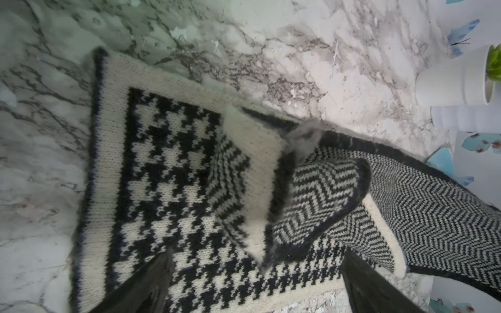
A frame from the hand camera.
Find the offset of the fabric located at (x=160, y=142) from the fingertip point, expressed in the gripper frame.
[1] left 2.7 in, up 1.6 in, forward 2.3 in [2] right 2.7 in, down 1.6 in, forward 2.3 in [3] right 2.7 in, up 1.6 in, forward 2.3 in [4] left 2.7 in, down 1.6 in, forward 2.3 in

[1]

